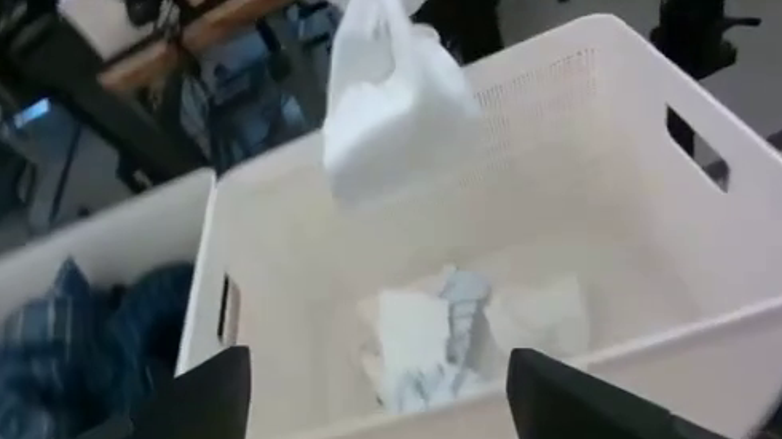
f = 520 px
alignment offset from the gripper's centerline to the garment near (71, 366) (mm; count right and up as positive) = [-252, -175]
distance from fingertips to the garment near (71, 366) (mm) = 439
